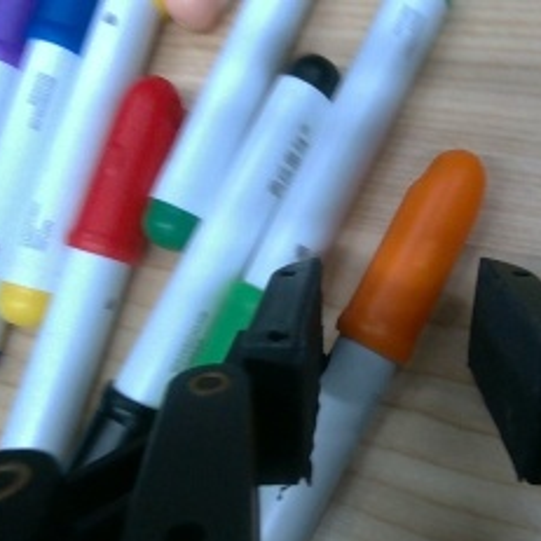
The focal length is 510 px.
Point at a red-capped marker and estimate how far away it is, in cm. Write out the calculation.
Pixel: (106, 240)
Endpoints: (67, 257), (126, 279)
Size in the image = sqrt((126 - 67)^2 + (279 - 257)^2) = 63 px
Actual size: about 1.4 cm
Depth = focal length * actual size / size in the image = 510 * 1.4 / 63 = 11.3 cm
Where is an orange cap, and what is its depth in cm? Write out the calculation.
Pixel: (385, 314)
Endpoints: (368, 348), (471, 154)
Size in the image = sqrt((471 - 368)^2 + (348 - 154)^2) = 220 px
Actual size: about 4.8 cm
Depth = focal length * actual size / size in the image = 510 * 4.8 / 220 = 11.1 cm
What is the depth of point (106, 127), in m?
0.128
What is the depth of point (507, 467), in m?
0.109
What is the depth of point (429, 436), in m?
0.113
